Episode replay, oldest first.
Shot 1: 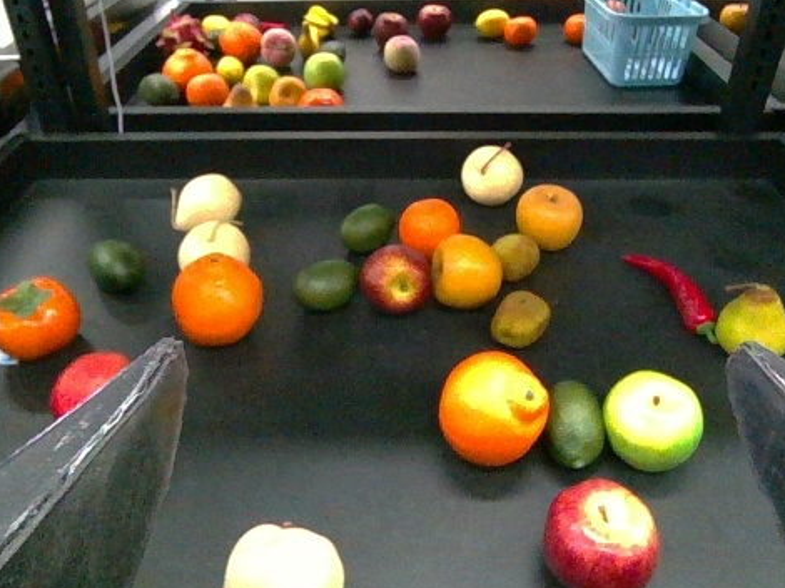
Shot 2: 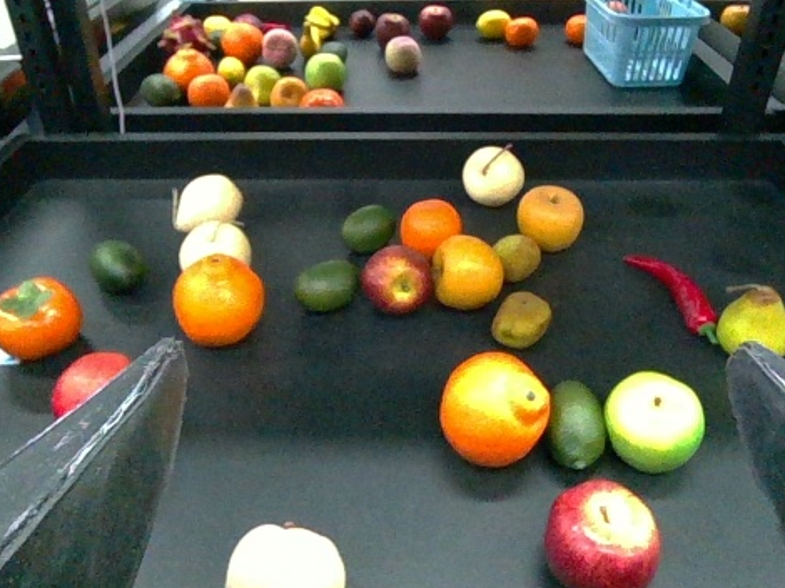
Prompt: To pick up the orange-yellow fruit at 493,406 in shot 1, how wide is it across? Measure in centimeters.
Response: 9.3

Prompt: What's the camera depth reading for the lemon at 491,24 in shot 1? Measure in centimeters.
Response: 168.5

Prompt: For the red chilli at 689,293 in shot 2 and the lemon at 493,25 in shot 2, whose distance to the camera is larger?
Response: lemon

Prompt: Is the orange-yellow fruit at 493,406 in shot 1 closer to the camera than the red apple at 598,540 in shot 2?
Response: No.

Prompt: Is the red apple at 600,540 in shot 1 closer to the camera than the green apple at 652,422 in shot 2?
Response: Yes.

